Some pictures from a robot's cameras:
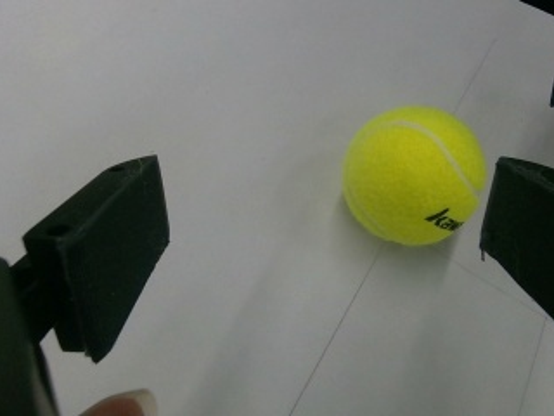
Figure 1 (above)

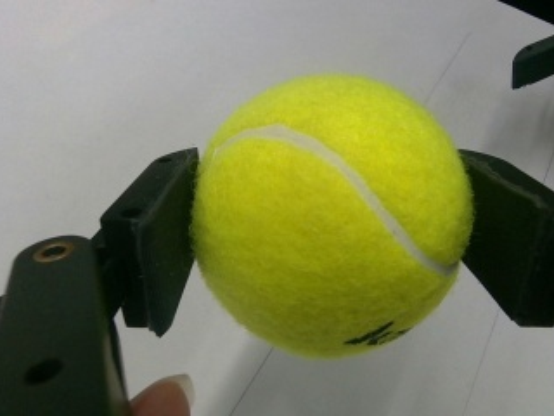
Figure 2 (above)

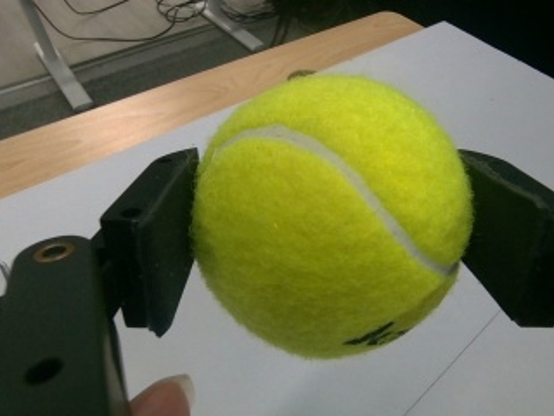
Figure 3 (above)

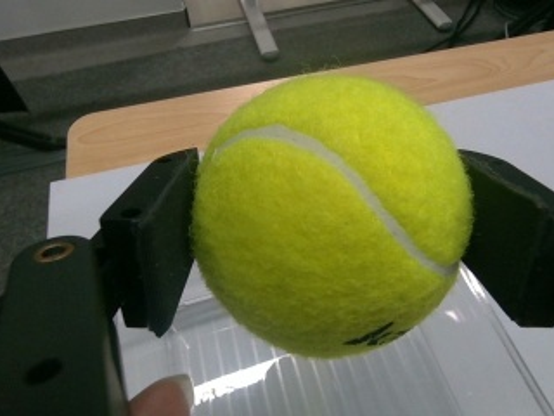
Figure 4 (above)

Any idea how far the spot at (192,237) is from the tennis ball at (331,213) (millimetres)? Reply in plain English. Best guess: 40 millimeters.
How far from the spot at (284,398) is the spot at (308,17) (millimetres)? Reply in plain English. I get 1741 millimeters.
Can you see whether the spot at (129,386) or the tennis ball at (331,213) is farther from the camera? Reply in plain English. The spot at (129,386) lies farther out.
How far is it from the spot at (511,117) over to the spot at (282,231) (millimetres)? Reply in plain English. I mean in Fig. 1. That's roughly 180 millimeters.
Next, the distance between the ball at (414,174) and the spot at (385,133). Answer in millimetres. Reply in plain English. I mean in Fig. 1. Estimated: 23 millimeters.
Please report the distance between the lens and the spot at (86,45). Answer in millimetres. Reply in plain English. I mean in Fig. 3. 1704 millimeters from the camera.
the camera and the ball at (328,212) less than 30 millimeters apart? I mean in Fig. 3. no
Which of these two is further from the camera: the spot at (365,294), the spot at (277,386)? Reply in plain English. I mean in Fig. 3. I'd go with the spot at (277,386).
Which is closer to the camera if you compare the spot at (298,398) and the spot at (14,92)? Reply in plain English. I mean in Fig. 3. The spot at (298,398) is the nearer one.
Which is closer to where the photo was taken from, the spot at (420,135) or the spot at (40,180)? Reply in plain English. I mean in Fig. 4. The spot at (420,135) is nearer.
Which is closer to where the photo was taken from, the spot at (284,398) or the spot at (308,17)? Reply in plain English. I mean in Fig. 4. The spot at (284,398) is closer.
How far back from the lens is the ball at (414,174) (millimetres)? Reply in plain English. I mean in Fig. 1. The depth is 150 millimeters.
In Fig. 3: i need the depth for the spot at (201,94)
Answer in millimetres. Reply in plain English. Roughly 440 millimeters from the viewpoint.
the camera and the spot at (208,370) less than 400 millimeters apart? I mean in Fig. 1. yes
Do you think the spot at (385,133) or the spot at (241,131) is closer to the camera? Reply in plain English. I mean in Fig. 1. It looks like the spot at (385,133) is nearer.
